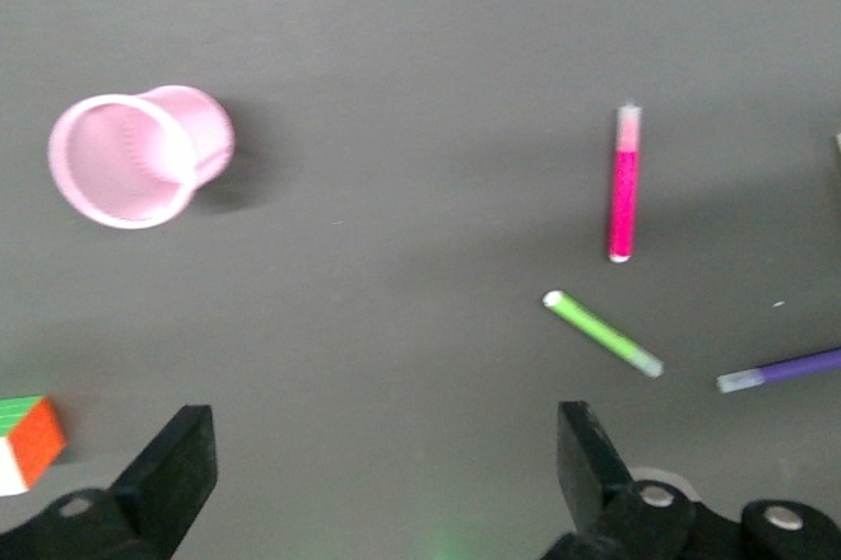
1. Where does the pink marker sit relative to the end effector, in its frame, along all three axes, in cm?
17.6 to the right, 6.1 up, 32.8 forward
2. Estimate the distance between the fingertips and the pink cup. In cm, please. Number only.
39.8
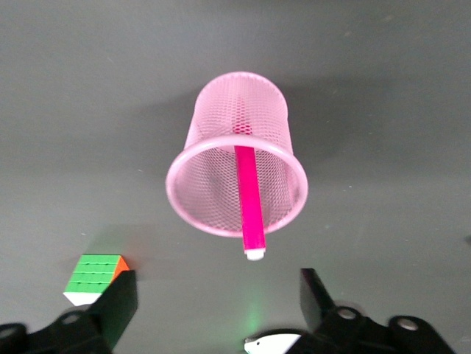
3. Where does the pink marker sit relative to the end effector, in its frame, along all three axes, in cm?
1.9 to the right, 4.0 up, 3.6 forward
